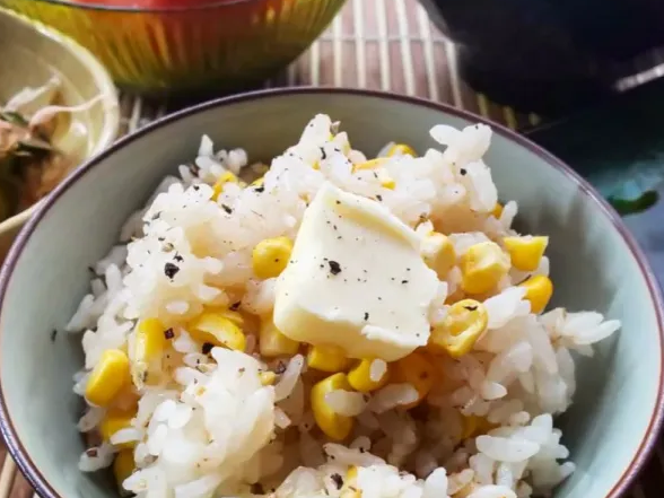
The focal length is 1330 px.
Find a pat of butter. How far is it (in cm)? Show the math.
Pixel: (356, 280)
Edge pixels: (313, 199), (396, 359)
Span in the image = √((396 − 313)² + (359 − 199)²) = 180 px
True span ≈ 3.1 cm
Distance from the camera = focal length × true span ÷ span in the image = 1330 × 3.1 ÷ 180 = 22.9 cm
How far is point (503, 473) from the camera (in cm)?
22.8
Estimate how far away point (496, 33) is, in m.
0.320
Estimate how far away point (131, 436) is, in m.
0.231
